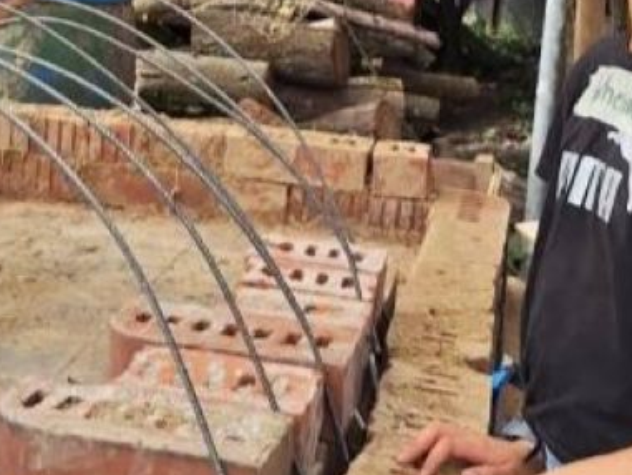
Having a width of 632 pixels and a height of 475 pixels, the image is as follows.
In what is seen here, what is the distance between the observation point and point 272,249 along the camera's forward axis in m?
3.12

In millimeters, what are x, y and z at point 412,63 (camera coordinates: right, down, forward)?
(461, -832, 8287)

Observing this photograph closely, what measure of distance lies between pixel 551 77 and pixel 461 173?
2.42 meters

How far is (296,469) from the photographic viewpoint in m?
2.20

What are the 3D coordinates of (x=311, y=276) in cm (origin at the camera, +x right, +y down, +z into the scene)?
(-1, 6, 287)

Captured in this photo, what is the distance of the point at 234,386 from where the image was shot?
229 cm

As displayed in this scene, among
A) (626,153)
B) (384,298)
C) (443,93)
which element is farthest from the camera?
(443,93)

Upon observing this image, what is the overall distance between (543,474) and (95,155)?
2.03m

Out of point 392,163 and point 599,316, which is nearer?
point 599,316

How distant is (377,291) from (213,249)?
2.91 feet

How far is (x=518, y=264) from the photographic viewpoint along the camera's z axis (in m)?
5.47

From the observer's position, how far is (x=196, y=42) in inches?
278

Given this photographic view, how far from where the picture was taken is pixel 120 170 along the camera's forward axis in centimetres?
408

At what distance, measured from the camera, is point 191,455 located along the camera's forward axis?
199 centimetres

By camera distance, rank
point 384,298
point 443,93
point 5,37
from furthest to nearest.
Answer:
point 443,93 → point 5,37 → point 384,298

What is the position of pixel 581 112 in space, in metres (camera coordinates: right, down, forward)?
(0.35, -0.17, 2.31)

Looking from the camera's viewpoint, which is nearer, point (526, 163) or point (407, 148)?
point (407, 148)

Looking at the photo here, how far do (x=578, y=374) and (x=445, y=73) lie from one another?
286 inches

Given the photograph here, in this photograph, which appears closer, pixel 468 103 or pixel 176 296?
pixel 176 296

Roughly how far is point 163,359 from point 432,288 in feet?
3.77

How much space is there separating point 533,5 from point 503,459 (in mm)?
9976

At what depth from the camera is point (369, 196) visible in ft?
13.3

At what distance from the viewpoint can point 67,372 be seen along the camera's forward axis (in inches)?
118
